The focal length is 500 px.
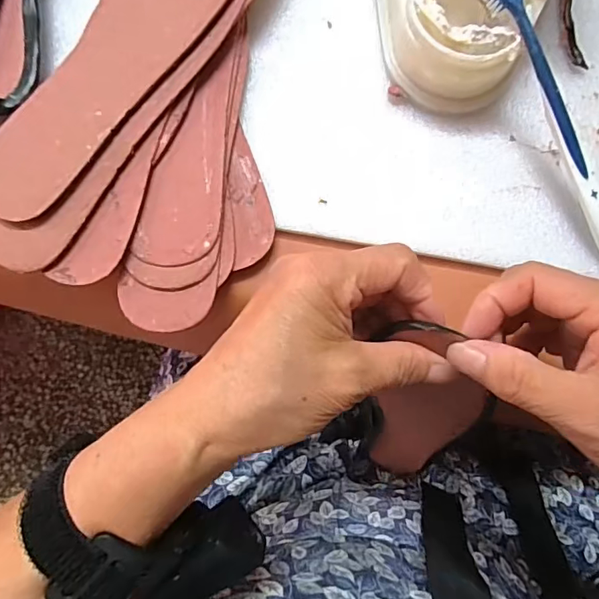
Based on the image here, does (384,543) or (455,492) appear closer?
(384,543)

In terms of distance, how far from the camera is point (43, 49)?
28.9 centimetres

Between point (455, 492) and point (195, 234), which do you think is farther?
point (455, 492)

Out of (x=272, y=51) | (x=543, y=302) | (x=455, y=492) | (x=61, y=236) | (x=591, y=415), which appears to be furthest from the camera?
(x=455, y=492)

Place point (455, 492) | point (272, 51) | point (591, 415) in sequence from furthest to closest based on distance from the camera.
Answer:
point (455, 492) → point (272, 51) → point (591, 415)

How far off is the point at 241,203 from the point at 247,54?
0.091 meters

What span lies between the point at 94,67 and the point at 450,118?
20.2cm

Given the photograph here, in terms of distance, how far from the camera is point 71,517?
19.0 centimetres

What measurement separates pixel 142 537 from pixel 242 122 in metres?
0.219

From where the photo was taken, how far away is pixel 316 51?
0.302 metres

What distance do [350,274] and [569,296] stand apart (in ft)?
0.286

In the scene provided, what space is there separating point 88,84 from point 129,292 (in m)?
0.113

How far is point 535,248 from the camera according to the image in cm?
28.1

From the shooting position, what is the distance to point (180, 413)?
0.192m

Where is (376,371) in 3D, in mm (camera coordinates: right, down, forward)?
(31, 29, 198)

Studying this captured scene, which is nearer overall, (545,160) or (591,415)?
(591,415)

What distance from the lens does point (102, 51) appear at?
276 millimetres

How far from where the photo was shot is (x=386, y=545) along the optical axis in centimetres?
29.8

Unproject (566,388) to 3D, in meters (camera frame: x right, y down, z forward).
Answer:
(0.099, 0.033, 0.178)

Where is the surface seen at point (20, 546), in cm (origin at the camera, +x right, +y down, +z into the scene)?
(-10.3, 9.1, 19.0)

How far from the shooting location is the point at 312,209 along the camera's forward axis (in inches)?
11.10

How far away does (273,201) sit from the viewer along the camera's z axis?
283 mm

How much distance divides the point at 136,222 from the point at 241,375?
12.5cm
